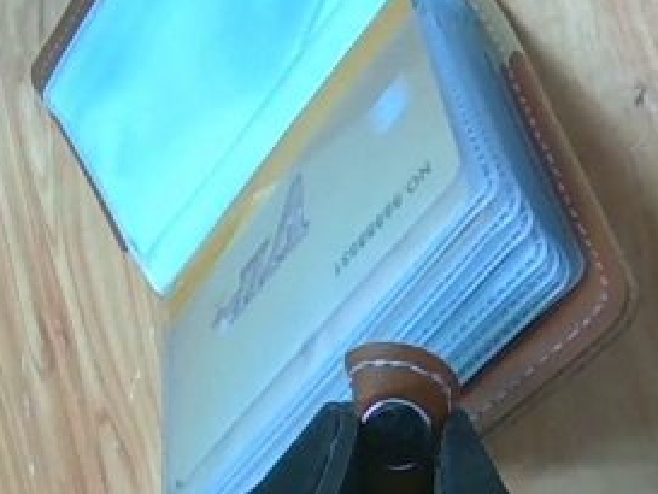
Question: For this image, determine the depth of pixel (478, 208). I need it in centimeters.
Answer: 14.6 cm.

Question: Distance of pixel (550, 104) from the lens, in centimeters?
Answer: It's roughly 17.8 cm from the lens.

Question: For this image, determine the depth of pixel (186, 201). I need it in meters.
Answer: Around 0.219 m.

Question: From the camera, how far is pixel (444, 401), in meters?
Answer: Looks like 0.138 m.

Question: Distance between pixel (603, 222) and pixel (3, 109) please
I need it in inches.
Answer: About 7.3 in, straight-line.

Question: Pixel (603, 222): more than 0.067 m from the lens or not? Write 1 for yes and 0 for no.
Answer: 1

